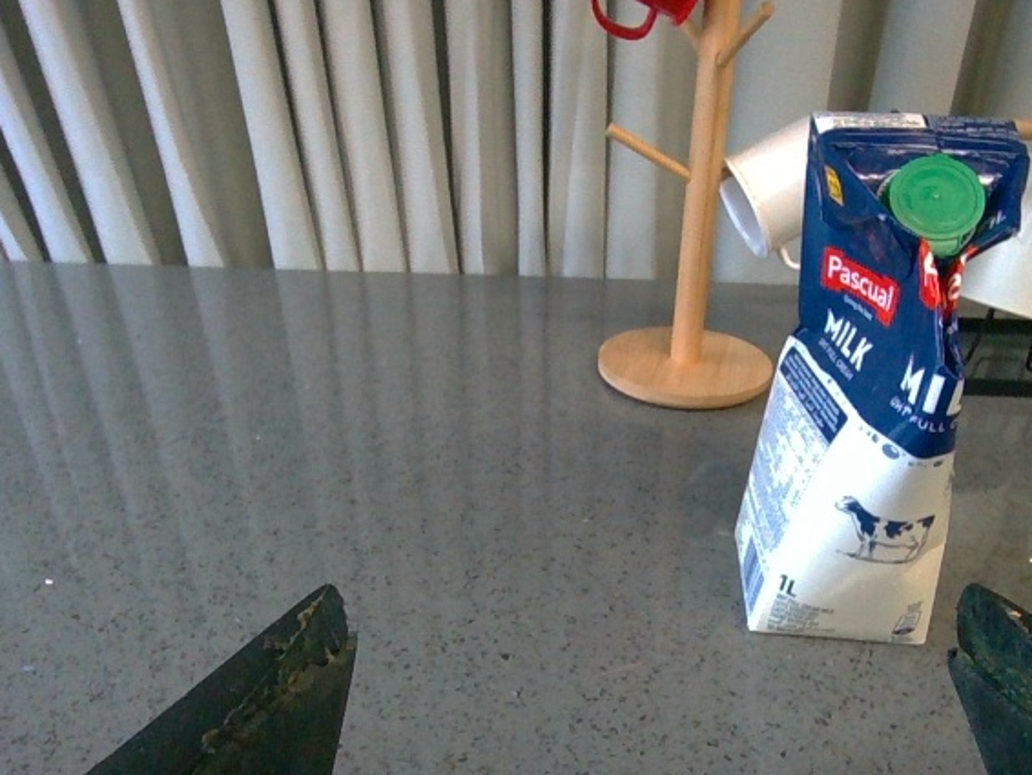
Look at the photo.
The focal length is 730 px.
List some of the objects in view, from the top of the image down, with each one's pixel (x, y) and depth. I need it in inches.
white mug: [763, 188], 17.7 in
blue white milk carton: [841, 531], 10.4 in

